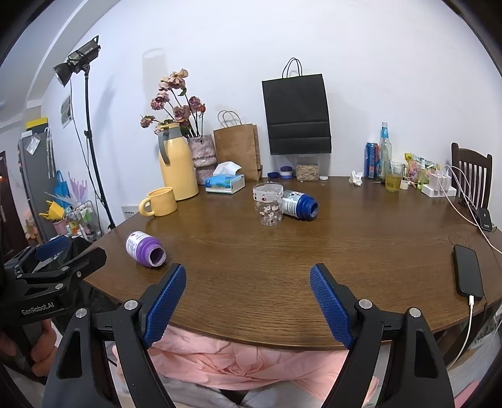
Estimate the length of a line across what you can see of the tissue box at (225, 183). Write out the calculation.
Actual span ≈ 16.0 cm
Edges: (205, 184), (244, 183)
Span in the image = √((244 - 205)² + (184 - 183)²) = 39 px
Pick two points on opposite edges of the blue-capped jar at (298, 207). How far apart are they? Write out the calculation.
Actual span ≈ 6.1 cm
Edges: (296, 218), (303, 193)
Span in the image = √((303 - 296)² + (218 - 193)²) = 26 px
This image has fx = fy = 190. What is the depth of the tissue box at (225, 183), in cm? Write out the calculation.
Distance from the camera = focal length × actual span / span in the image = 190 × 16.0 / 39 = 77.9 cm
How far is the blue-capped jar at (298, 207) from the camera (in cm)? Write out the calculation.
Distance from the camera = focal length × actual span / span in the image = 190 × 6.1 / 26 = 44.6 cm
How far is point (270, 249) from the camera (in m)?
0.374
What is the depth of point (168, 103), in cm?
86.8
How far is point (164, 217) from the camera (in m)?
0.598
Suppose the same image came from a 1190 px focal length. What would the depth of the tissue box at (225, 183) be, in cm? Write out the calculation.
Distance from the camera = focal length × actual span / span in the image = 1190 × 16.0 / 39 = 488.2 cm
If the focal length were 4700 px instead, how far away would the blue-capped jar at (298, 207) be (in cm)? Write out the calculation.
Distance from the camera = focal length × actual span / span in the image = 4700 × 6.1 / 26 = 1102.7 cm
